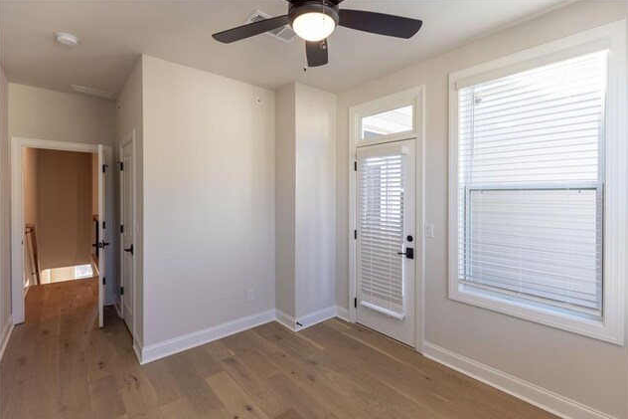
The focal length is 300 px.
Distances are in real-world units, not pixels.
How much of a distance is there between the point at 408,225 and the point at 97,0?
295 centimetres

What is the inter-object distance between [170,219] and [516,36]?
3.25 metres

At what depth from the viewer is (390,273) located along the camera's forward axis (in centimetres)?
319

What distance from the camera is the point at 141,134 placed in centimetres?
275

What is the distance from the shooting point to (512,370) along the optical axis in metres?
2.28

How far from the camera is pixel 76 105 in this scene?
378 centimetres

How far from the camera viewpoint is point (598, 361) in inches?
75.7

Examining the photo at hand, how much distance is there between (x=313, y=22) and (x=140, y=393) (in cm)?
277

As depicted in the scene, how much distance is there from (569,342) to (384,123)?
2.42m

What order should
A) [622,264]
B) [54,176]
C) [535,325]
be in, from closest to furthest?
[622,264]
[535,325]
[54,176]

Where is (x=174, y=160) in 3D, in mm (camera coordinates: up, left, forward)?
(464, 1330, 2885)

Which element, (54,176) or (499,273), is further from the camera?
(54,176)

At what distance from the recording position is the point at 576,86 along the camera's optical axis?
2.00 metres

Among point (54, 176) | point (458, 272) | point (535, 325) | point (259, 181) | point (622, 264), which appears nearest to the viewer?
point (622, 264)

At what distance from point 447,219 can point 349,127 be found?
1.59 metres

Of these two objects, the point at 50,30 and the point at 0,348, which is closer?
the point at 50,30

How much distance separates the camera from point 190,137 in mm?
2979

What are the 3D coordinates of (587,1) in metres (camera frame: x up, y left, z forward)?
(1.33, -1.75, 1.93)

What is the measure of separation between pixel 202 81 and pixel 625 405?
4.09m

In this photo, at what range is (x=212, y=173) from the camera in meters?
3.16

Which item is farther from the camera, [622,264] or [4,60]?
[4,60]

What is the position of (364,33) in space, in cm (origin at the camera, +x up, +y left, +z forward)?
(137, -39, 235)

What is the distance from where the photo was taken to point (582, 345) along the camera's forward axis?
1.98 metres
